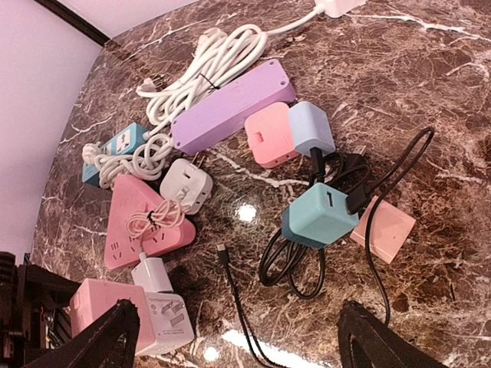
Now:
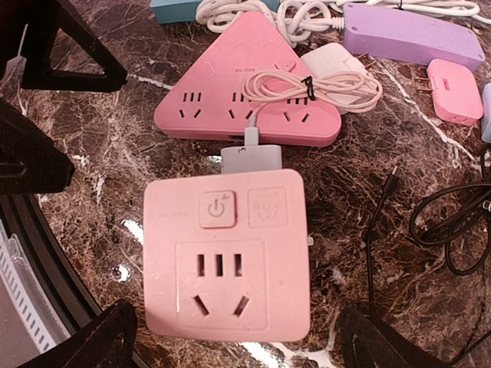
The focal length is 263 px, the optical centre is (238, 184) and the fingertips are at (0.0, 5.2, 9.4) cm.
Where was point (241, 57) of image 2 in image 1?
[124, 211]
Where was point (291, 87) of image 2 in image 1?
[146, 222]
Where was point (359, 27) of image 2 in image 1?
[181, 140]
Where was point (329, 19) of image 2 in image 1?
[168, 141]
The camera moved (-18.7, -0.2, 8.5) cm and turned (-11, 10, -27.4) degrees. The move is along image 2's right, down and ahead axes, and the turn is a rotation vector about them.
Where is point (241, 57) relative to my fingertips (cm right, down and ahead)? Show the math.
In image 1: (124, 211)
Lens distortion: too large to triangulate
Depth ≈ 19.6 cm
Right of the camera ≈ 0.2 cm
Down from the camera ≈ -10.2 cm
Offset = (right, down, depth) - fingertips = (0.2, -10.2, 19.6) - (0.0, 5.2, 9.4) = (0.2, -15.4, 10.2) cm
Between the fingers? no
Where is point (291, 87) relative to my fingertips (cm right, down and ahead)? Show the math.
In image 1: (146, 222)
Lens distortion: small
Without the rotation = (146, 222) rotated by (11, -10, 27.4) degrees = (96, 112)
Disparity in x = 96 - 291 = -195 px
Pixels from centre = 96 - 238 = -142 px
Depth = (focal length * move right - pixels from centre * move ahead) / disparity = (263 * (-18.7) - (-142) * 8.5) / (-195) = (-4918.1 - (-1207)) / (-195) = -3711.1 / (-195) = 19.0 cm
Right of the camera ≈ 4.0 cm
Down from the camera ≈ -7.4 cm
Offset = (right, down, depth) - fingertips = (4.0, -7.4, 19.0) - (0.0, 5.2, 9.4) = (4.0, -12.6, 9.6) cm
Between the fingers? no
